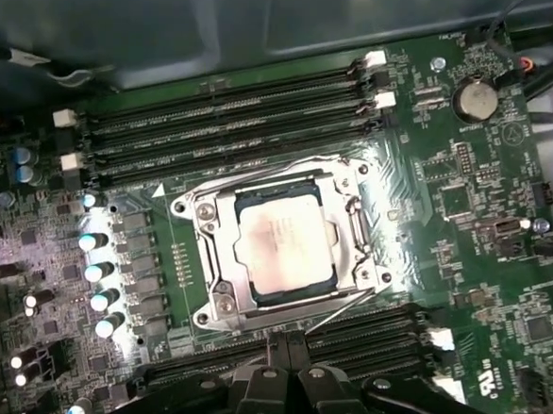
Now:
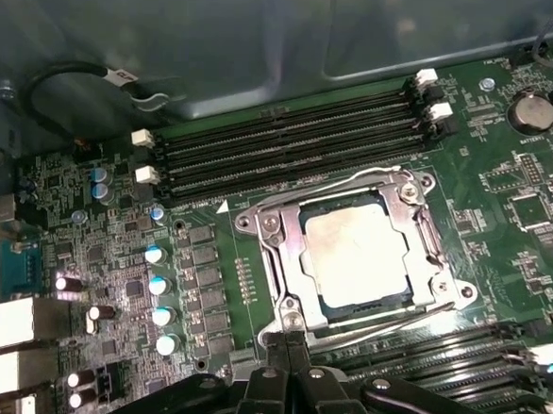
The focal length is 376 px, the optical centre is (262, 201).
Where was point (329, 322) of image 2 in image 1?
[259, 305]
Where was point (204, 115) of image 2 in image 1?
[136, 86]
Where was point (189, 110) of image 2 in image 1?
[119, 81]
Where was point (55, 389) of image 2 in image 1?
[1, 366]
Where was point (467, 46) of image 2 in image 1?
[423, 22]
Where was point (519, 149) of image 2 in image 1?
[457, 138]
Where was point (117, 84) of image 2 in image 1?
[27, 65]
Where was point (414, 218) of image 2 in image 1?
[347, 209]
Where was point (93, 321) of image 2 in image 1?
[31, 307]
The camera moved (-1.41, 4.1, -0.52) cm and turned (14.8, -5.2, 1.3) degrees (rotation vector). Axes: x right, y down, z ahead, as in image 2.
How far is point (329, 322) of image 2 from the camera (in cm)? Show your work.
In image 1: (259, 305)
Lens distortion: small
Without the rotation = (259, 305) rotated by (-14.8, 5.2, -1.3) degrees = (299, 421)
Shift in y = 421 - 322 = 99 px
Pixels from centre = 421 - 201 = 220 px
Depth = (focal length * move down - pixels from centre * move ahead) / shift = (376 * 4.1 - 220 * (-0.52)) / 99 = (1541.6 - (-114.4)) / 99 = 1656 / 99 = 16.7 cm
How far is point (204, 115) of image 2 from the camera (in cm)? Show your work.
In image 1: (136, 86)
Lens distortion: small
Without the rotation = (136, 86) rotated by (-14.8, 5.2, -1.3) degrees = (176, 190)
Shift in y = 190 - 115 = 75 px
Pixels from centre = 190 - 201 = -11 px
Depth = (focal length * move down - pixels from centre * move ahead) / shift = (376 * 4.1 - (-11) * (-0.52)) / 75 = (1541.6 - 5.72) / 75 = 1535.88 / 75 = 20.5 cm
